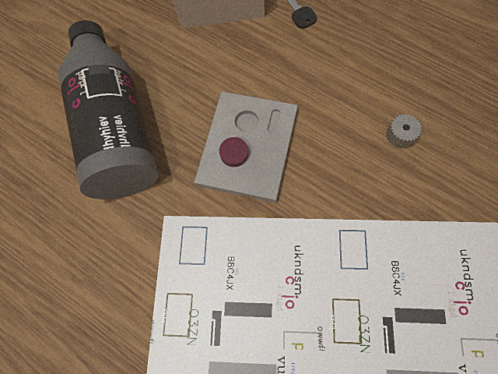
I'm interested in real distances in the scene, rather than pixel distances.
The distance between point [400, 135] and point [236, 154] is 13 centimetres.
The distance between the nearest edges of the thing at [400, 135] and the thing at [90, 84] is 19 centimetres.
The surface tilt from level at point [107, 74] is 34°.
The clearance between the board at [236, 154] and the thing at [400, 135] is 8 centimetres.
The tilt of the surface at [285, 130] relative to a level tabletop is 0°.
